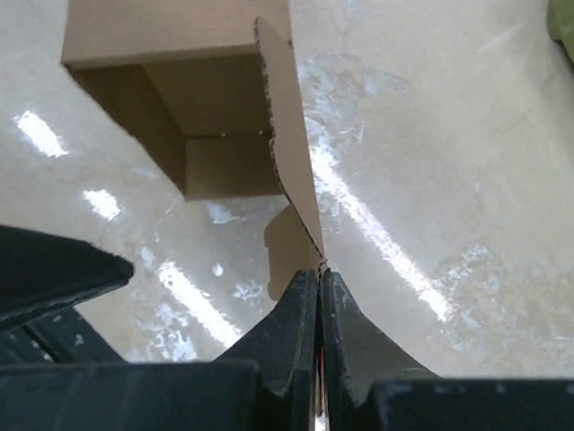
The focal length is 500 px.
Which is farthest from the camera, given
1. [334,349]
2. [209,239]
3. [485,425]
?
[209,239]

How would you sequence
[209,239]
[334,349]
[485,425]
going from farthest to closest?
[209,239], [334,349], [485,425]

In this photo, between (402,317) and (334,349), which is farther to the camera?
(402,317)

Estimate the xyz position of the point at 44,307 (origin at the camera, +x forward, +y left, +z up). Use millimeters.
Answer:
(134, 63, -24)

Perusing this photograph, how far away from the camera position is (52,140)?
417 millimetres

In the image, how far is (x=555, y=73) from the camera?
16.75 inches

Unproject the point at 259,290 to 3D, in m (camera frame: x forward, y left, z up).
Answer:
(0.424, 0.023, -0.064)

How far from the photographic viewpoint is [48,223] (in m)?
0.418

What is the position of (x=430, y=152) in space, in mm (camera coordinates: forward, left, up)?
(425, -125, 55)

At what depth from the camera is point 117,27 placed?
0.660 ft

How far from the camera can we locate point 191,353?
0.424 m

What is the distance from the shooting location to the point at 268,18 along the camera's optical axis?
0.198 metres

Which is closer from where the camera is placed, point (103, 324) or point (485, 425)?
point (485, 425)

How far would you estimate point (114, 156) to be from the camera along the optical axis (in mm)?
418

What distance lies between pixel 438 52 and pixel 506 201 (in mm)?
145

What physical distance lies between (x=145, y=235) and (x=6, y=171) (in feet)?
0.400

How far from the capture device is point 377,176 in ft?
1.391

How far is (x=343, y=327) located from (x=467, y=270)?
1.210 feet

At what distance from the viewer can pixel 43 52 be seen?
16.33 inches

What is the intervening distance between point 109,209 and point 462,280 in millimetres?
308

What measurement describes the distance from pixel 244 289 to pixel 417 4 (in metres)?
0.289

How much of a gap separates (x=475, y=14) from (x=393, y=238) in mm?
211

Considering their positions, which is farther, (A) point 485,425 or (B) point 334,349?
(B) point 334,349
